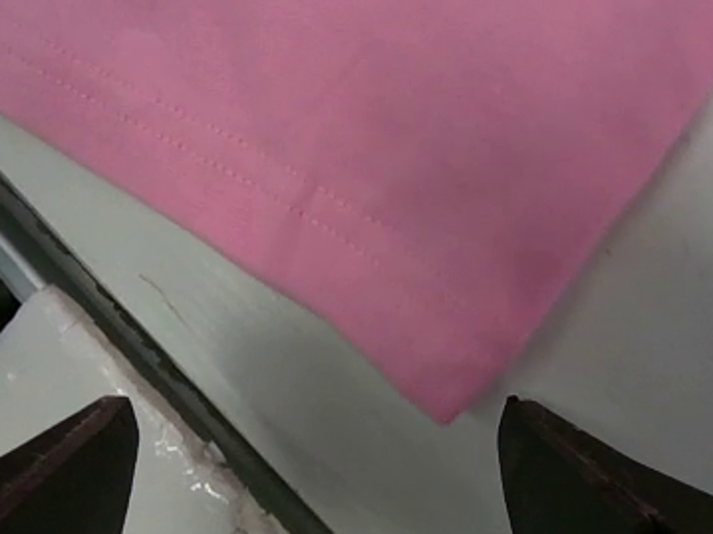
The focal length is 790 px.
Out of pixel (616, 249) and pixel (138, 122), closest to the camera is pixel (616, 249).
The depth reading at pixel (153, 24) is 0.162 m.
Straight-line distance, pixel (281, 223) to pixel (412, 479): 0.060 m.
